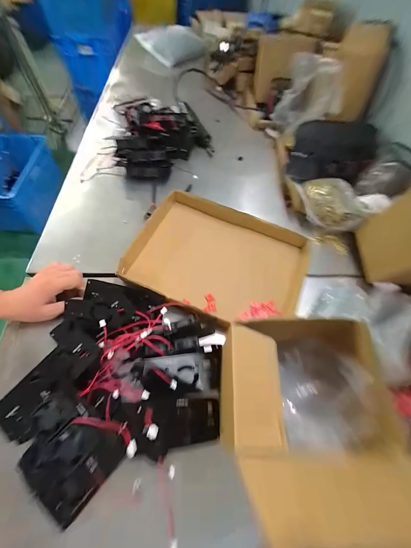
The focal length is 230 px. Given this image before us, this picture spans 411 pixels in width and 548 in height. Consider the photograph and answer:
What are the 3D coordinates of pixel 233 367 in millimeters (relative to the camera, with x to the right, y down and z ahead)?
(32, 106, 265)

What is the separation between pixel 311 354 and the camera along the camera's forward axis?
30.9 cm

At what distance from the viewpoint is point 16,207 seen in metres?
1.296

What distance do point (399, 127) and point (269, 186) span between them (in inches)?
15.48

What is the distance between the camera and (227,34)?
110.7cm

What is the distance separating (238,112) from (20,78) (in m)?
1.976

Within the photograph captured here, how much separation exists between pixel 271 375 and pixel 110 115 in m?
0.868

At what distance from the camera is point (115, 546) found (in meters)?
0.437

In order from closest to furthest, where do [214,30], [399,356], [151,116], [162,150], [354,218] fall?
[399,356] → [354,218] → [162,150] → [151,116] → [214,30]

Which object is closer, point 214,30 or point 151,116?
point 151,116

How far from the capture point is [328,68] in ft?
1.743

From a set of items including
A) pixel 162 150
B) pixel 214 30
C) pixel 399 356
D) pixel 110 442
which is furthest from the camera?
pixel 214 30

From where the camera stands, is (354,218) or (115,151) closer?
(354,218)

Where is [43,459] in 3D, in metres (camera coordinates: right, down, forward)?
(-0.195, 0.224, 0.281)

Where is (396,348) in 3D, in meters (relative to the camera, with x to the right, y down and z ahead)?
(0.259, 0.102, 0.316)

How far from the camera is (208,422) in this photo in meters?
0.331

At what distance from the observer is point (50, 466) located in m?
0.278

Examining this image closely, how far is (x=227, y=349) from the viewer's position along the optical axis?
0.341 metres

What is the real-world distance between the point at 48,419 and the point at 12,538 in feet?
1.232

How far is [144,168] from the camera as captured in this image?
0.573 m

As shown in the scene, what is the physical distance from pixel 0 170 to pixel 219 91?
1.719 metres

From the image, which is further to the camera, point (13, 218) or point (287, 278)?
point (13, 218)

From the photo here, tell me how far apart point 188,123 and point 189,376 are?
672 mm
